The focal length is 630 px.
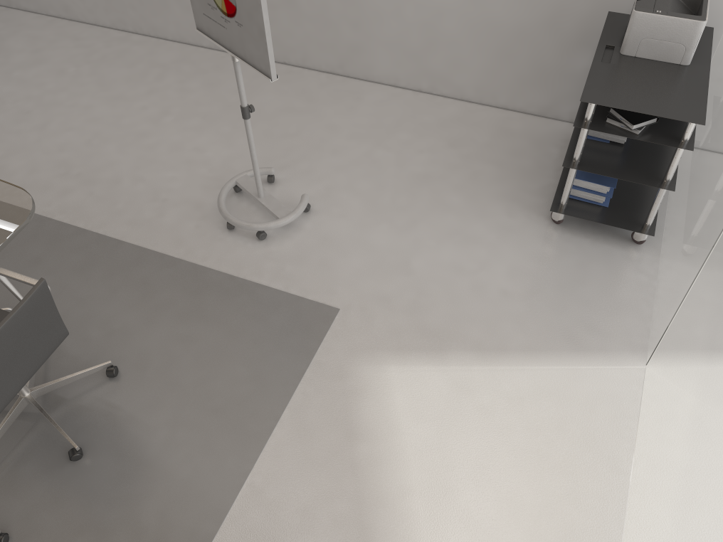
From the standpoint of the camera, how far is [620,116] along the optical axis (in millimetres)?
3127

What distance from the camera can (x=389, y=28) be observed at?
14.4 feet

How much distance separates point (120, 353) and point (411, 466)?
5.06 ft

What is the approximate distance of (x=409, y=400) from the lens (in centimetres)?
294

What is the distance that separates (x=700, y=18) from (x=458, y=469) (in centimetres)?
247

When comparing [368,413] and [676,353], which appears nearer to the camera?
[676,353]

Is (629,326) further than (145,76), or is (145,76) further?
(145,76)

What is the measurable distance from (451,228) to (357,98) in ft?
4.87

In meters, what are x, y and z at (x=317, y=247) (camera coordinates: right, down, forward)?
(-0.26, -0.14, 3.62)

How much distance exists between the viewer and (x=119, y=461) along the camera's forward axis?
2.77 m

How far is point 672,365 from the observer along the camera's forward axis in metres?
2.52

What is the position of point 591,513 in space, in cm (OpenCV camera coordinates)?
(94, 99, 258)

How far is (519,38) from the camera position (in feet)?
13.4

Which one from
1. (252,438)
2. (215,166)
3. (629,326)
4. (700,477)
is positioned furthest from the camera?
(215,166)

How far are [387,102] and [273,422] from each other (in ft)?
8.65

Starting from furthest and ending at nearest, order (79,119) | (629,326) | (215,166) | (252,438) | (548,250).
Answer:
(79,119) > (215,166) > (548,250) > (629,326) > (252,438)

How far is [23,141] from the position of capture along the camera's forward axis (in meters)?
4.36

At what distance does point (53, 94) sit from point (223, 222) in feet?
6.77

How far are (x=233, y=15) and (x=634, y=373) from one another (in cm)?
251

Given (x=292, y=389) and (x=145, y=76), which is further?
(x=145, y=76)

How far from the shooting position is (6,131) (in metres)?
4.44

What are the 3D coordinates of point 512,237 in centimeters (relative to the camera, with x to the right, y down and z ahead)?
(87, -20, 364)

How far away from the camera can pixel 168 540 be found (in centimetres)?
254
